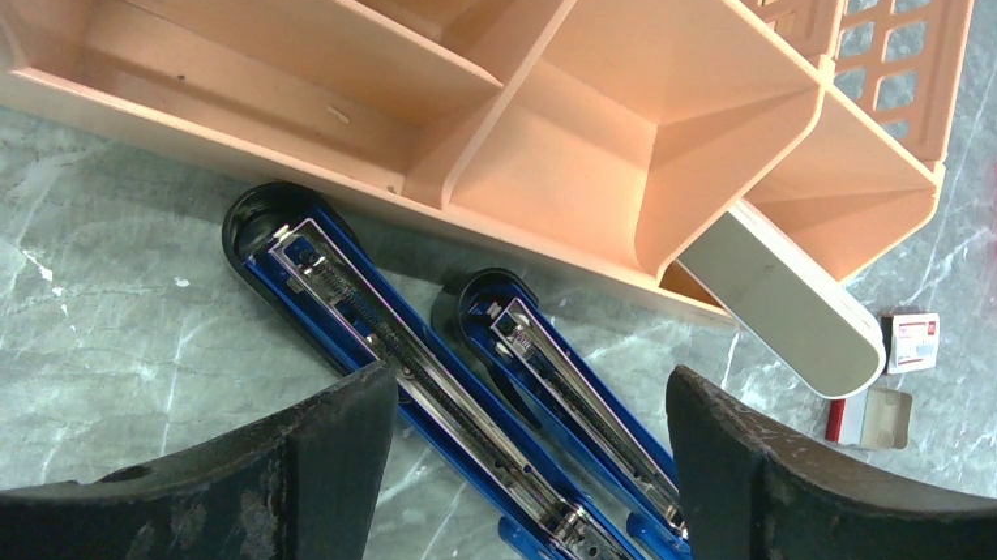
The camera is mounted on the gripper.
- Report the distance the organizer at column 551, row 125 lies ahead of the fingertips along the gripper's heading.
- 76 mm
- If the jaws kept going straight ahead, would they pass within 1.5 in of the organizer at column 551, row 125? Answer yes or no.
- Yes
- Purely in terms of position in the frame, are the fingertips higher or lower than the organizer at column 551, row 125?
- Lower
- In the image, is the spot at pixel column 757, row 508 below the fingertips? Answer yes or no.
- Yes
